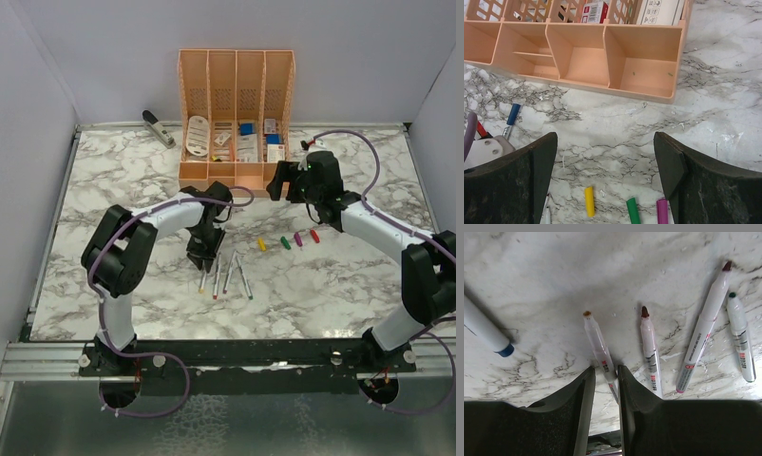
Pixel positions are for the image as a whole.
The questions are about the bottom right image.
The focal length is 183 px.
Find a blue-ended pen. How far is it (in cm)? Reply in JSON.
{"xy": [482, 328], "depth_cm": 9.2}
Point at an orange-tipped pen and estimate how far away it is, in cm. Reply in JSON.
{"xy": [596, 342], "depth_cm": 11.7}
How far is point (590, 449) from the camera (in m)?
0.371
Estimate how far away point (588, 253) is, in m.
0.078
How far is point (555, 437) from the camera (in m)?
0.058
